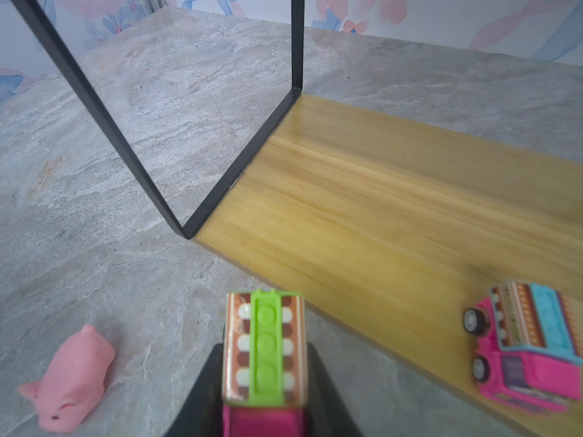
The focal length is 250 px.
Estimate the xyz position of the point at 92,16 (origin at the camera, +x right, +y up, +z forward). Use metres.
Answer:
(-0.374, 0.357, 0.419)

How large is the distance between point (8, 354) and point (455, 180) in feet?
1.146

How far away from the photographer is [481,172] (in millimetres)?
218

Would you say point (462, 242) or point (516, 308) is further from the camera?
point (462, 242)

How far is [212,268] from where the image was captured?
18.1 cm

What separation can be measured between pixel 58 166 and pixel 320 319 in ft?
0.996

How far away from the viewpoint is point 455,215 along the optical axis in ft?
0.639

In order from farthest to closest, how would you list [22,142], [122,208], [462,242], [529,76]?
[529,76]
[22,142]
[122,208]
[462,242]

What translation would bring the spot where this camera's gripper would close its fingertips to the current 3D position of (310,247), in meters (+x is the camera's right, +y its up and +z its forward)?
(0.025, 0.030, 0.085)

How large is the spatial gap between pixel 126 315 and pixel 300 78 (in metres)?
0.265

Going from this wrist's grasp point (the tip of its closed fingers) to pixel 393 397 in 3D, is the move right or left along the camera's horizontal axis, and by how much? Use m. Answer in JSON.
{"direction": "right", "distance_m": 0.068}

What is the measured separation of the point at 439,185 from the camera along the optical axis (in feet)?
0.689

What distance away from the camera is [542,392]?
0.118 metres

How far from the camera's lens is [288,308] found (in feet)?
0.254

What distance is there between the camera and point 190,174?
23.2cm

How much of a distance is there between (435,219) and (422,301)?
2.43 inches

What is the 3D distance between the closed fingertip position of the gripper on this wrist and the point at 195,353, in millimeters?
82

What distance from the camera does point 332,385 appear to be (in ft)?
0.239

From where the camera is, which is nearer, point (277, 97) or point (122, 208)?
point (122, 208)

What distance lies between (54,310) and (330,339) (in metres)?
0.197

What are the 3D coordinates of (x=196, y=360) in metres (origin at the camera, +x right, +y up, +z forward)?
(-0.060, -0.084, 0.149)

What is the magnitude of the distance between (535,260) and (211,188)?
0.789 ft

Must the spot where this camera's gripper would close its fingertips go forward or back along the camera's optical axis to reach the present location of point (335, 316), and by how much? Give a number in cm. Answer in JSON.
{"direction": "forward", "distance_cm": 6.2}

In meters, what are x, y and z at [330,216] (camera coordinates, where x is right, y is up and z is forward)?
(0.028, 0.001, 0.193)

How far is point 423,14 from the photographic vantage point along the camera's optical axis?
36.3cm

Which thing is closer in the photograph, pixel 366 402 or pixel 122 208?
pixel 366 402

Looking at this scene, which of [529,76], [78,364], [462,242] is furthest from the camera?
[529,76]
